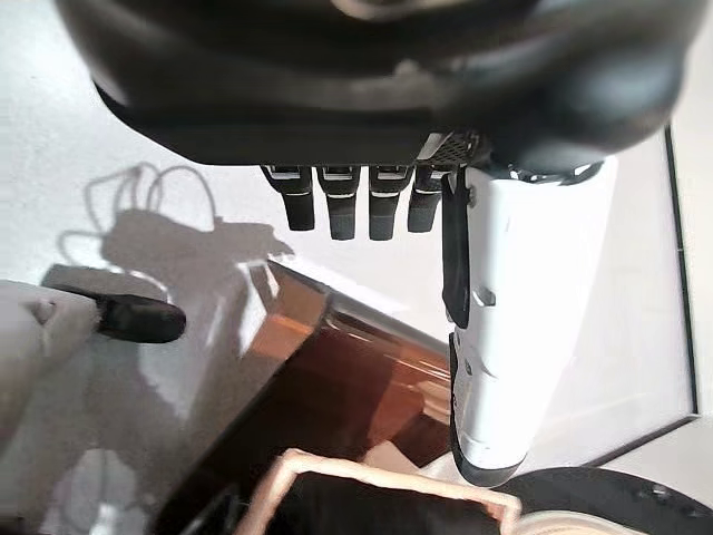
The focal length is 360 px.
Q1. Compute the depth of the point at (196, 298) in camera coordinates. Give it in mm. Digits only.
A1. 568

Q2. How far back from the lens is the point at (260, 200) (mm)? Digits only.
A2. 622

Q3. Which is the more faraway one, the point at (579, 383) or the point at (656, 305)?
A3. point at (656, 305)

